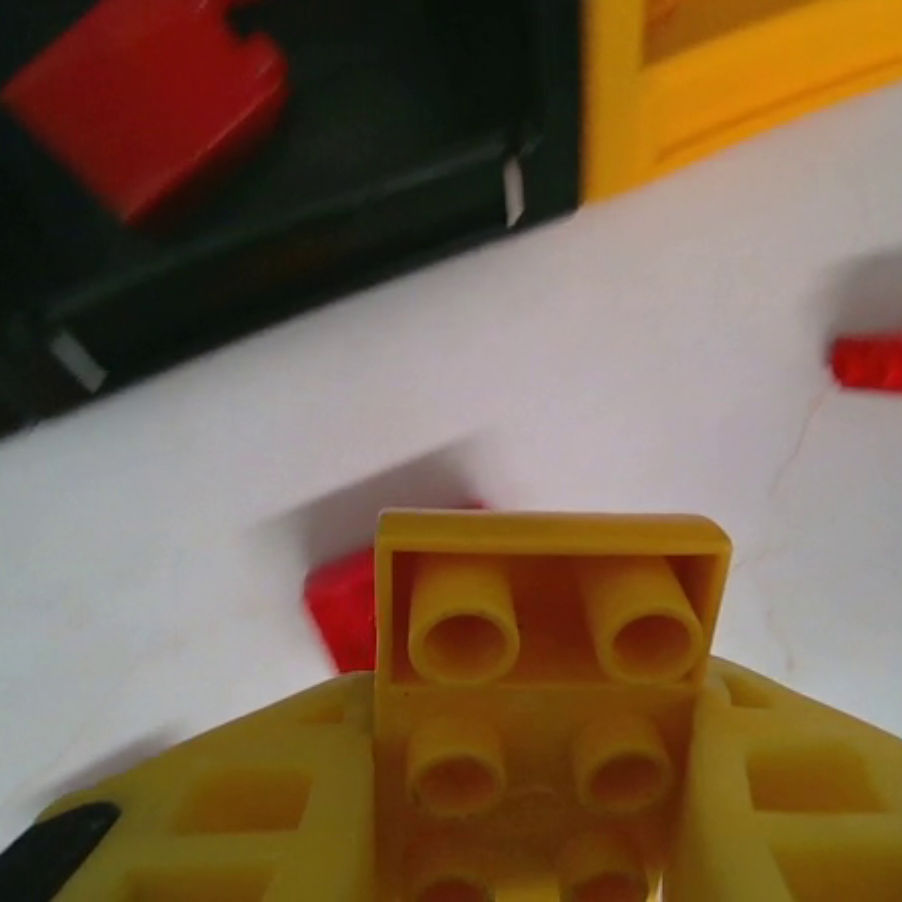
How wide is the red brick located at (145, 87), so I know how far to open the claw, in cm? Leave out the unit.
4
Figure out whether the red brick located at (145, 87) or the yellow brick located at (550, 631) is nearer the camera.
yellow brick
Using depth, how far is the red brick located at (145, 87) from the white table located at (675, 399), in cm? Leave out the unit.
14
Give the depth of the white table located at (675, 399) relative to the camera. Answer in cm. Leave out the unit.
21
